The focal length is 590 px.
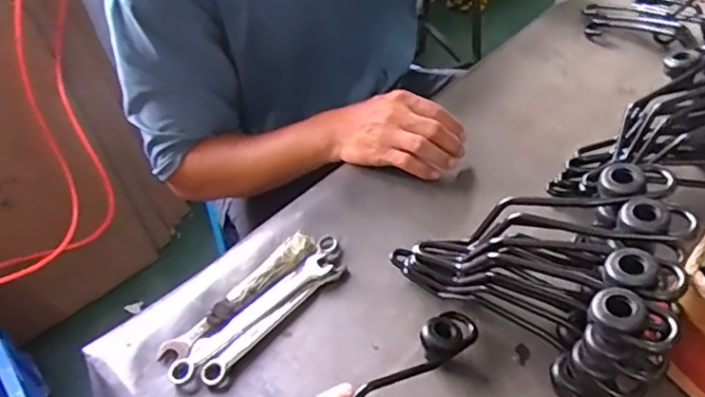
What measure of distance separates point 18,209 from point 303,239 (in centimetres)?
93.6

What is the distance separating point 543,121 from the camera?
67.7cm

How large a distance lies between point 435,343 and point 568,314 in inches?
4.17

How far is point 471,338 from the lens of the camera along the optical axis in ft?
1.55

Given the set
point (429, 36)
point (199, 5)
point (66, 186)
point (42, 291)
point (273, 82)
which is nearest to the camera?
point (199, 5)

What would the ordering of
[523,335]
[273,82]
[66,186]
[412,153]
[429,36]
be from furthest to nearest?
[429,36]
[66,186]
[273,82]
[412,153]
[523,335]

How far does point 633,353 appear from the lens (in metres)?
0.38

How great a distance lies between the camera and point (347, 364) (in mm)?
486

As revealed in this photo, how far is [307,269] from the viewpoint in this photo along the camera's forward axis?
0.54 m

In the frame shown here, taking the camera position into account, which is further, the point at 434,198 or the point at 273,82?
the point at 273,82

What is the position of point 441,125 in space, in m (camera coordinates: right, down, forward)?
(0.090, -0.074, 0.601)

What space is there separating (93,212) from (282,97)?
0.69 metres

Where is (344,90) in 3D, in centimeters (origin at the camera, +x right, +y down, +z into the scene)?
(-1.2, -16.0, 88.1)

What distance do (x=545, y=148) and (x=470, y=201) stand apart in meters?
0.11

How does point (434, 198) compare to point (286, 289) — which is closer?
point (286, 289)

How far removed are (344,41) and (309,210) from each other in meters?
0.29

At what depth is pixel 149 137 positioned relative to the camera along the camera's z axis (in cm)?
72.7

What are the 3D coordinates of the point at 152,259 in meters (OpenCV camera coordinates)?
(-0.550, 0.169, 1.633)

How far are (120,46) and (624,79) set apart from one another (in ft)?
1.98

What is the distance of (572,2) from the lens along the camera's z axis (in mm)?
894

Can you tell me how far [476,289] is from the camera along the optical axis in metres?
0.46

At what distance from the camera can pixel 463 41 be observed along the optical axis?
7.095 feet

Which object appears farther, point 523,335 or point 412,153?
point 412,153
